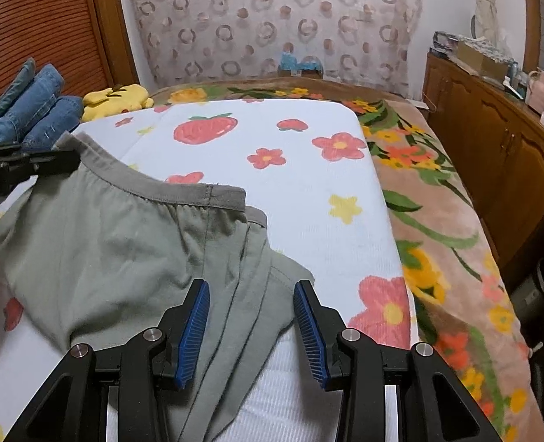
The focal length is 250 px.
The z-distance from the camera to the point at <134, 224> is 0.148 metres.
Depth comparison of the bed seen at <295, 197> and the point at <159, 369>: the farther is the bed seen at <295, 197>.
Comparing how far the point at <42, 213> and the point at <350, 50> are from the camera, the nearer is the point at <42, 213>.
